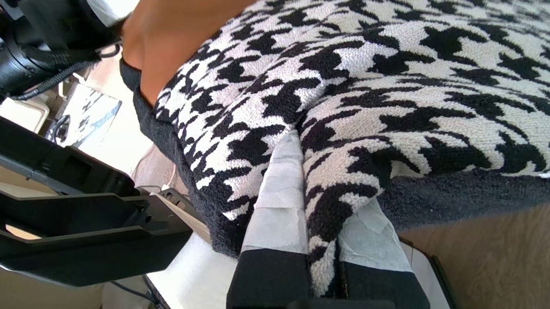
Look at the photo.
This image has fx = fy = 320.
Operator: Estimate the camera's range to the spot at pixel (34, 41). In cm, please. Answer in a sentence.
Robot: Measured from the camera, the spot at pixel (34, 41) is 30.4 cm away.
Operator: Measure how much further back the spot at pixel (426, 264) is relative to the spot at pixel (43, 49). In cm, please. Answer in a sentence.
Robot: Relative to the camera, the spot at pixel (426, 264) is deeper than the spot at pixel (43, 49) by 22.5 cm.
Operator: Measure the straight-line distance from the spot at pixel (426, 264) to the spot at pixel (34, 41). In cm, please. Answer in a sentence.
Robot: The actual distance between the spot at pixel (426, 264) and the spot at pixel (34, 41) is close to 61.2 cm.
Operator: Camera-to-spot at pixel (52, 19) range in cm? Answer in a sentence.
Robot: The distance between the lens and the spot at pixel (52, 19) is 29.2 cm.
